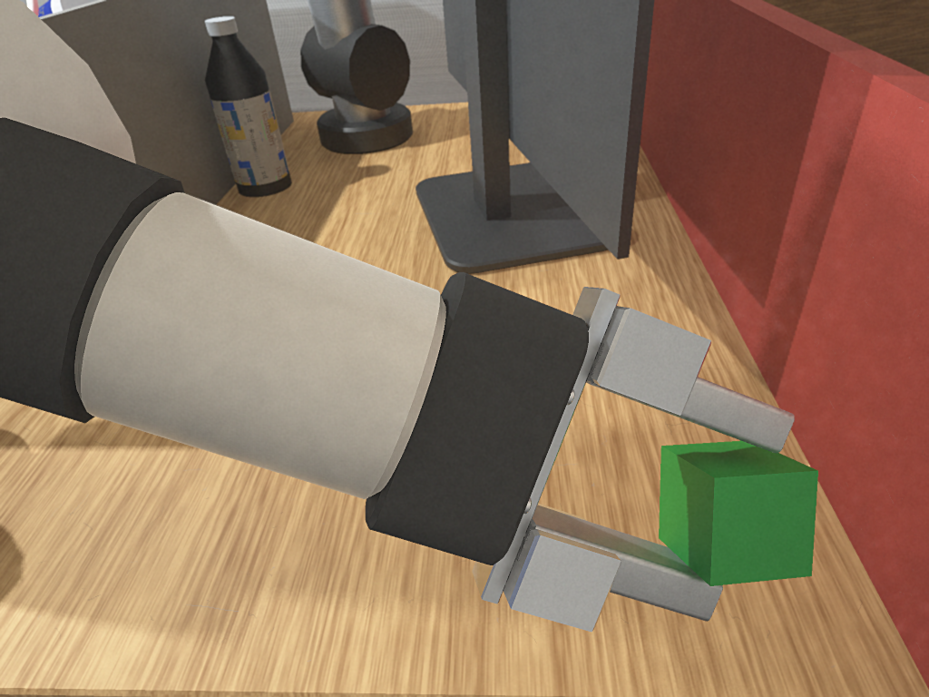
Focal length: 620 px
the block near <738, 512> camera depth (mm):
187
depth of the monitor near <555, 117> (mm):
447
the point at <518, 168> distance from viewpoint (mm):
724
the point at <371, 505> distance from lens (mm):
180
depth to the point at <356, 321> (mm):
153
